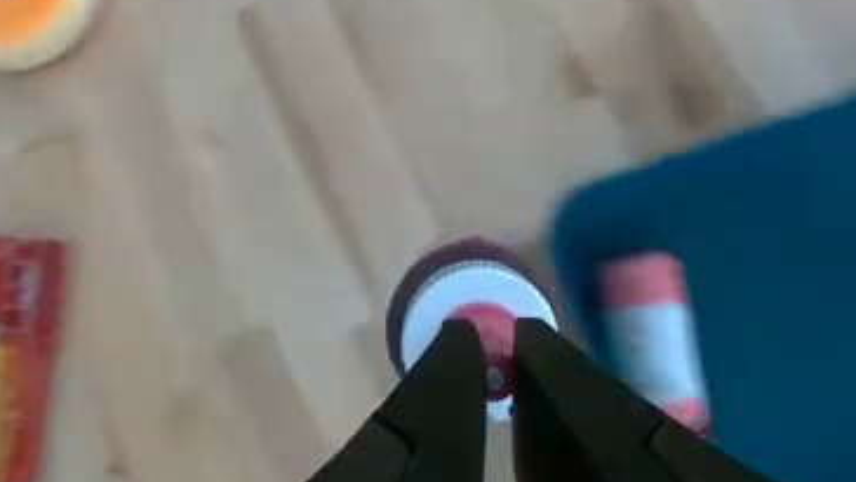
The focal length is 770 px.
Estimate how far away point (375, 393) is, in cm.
33.3
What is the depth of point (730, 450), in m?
0.315
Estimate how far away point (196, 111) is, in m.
0.352
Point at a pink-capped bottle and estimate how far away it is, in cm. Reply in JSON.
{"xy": [643, 283], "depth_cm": 28.8}
